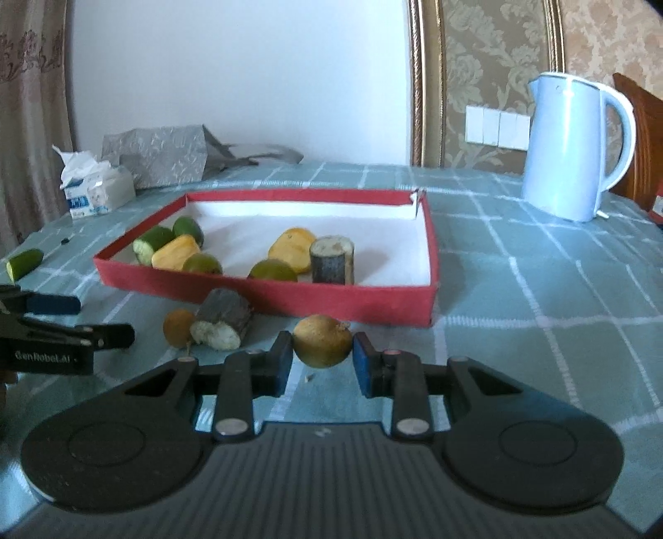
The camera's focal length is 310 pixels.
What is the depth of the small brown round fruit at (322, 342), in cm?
14.6
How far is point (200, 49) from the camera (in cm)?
70.4
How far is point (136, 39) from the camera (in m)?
0.693
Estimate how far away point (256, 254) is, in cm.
30.5
